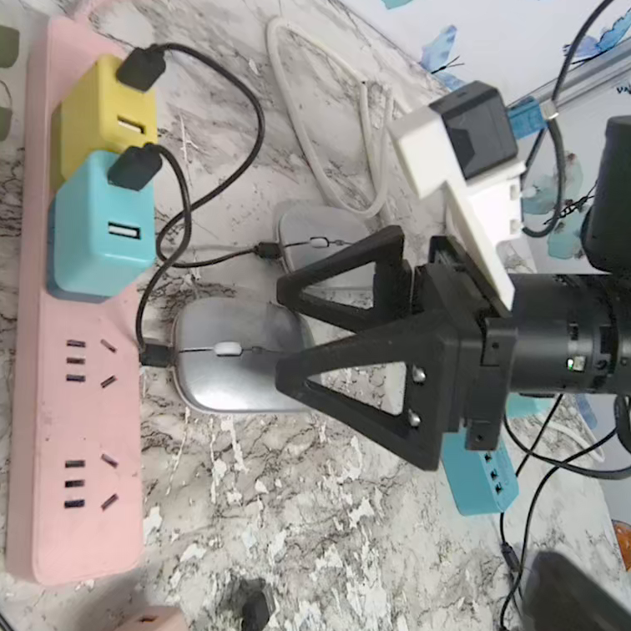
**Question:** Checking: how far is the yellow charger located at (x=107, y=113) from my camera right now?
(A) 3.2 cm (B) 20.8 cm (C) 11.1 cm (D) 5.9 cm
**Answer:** B

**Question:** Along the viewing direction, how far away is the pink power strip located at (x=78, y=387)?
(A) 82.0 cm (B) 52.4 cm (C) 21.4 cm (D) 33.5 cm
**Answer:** C

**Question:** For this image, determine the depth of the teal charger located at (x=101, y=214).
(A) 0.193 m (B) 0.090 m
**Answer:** A

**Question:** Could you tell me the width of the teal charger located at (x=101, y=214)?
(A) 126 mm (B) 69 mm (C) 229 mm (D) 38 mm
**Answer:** D

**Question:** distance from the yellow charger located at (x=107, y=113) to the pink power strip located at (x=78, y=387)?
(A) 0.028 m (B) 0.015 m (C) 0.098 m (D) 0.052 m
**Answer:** C

